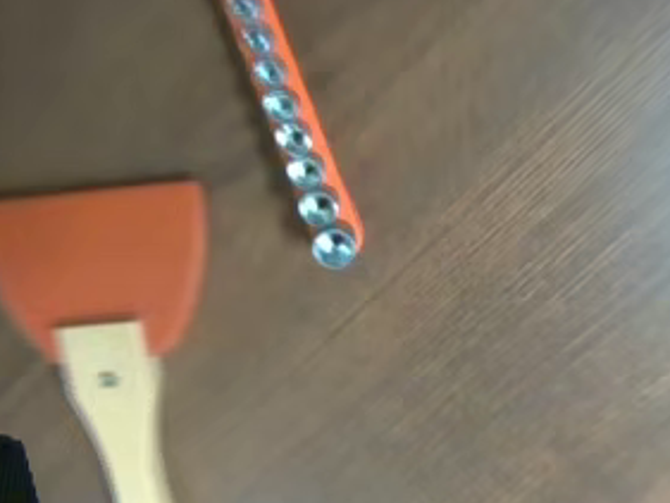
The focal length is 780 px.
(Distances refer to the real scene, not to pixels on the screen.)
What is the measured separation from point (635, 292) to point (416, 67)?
0.415 ft

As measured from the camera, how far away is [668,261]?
30.2cm

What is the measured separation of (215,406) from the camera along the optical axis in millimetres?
345

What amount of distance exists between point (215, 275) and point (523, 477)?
0.519 ft

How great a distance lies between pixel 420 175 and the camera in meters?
0.304

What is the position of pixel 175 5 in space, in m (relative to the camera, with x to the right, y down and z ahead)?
(-0.061, -0.095, 0.297)

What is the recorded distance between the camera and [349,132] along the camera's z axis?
30.3 centimetres

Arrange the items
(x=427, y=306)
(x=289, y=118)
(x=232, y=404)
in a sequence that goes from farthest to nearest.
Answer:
1. (x=232, y=404)
2. (x=427, y=306)
3. (x=289, y=118)

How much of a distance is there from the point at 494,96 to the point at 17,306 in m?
0.212

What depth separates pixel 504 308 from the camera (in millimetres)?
316

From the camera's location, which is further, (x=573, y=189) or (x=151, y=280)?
(x=151, y=280)

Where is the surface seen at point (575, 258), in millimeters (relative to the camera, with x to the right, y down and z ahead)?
(97, 3, 306)

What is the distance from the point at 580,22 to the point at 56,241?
0.224m

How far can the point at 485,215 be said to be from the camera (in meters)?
0.306

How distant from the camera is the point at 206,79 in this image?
30.4cm

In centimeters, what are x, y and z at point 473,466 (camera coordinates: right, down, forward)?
(6.1, 9.2, 33.9)

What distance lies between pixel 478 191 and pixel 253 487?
6.52 inches

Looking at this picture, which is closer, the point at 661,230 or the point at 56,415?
the point at 661,230

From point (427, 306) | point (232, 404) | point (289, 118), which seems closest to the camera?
point (289, 118)

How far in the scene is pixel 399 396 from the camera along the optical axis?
0.334m

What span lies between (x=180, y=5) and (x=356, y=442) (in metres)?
0.195

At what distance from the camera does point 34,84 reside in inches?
12.32
